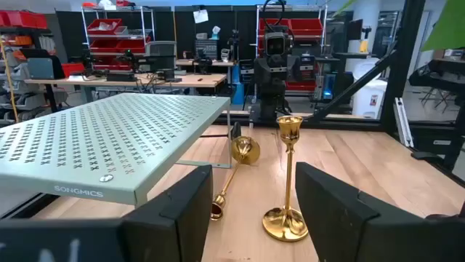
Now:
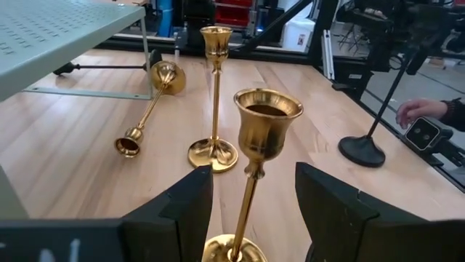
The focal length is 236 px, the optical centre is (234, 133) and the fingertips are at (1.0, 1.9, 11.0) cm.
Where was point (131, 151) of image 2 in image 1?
[216, 214]
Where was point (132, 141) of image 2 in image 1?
[217, 206]
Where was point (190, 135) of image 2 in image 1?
[265, 202]
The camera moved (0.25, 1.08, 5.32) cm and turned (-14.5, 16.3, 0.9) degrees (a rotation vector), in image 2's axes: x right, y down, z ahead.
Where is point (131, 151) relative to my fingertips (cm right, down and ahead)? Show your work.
Match in image 1: (216, 214)
Lens distortion: small, but the parallax is too slight for a reliable depth
Depth ~ 30.0 cm
Right of the camera = (x - centre x) * depth / focal length = (131 - 234) * 30.0 / 236 = -13.1 cm
Down from the camera = (y - centre y) * depth / focal length = (151 - 133) * 30.0 / 236 = 2.3 cm
Offset = (right, down, depth) - fingertips = (-13.1, 2.3, 30.0) - (1.0, 1.9, 11.0) = (-14.1, 0.4, 19.0) cm
Would closing now pinch that exact spot? no
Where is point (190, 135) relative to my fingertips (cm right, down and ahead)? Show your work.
Match in image 1: (265, 202)
Lens distortion: small
With the camera's turn undone = (265, 202) rotated by (14.5, -16.3, -0.9) degrees = (198, 140)
Disparity in x = 198 - 190 = 8 px, too small to triangulate
Depth ~ 35.5 cm
Right of the camera = (x - centre x) * depth / focal length = (190 - 234) * 35.5 / 236 = -6.6 cm
Down from the camera = (y - centre y) * depth / focal length = (135 - 133) * 35.5 / 236 = 0.3 cm
Offset = (right, down, depth) - fingertips = (-6.6, 0.3, 35.5) - (1.0, 1.9, 11.0) = (-7.6, -1.6, 24.5) cm
Would closing now pinch that exact spot? no
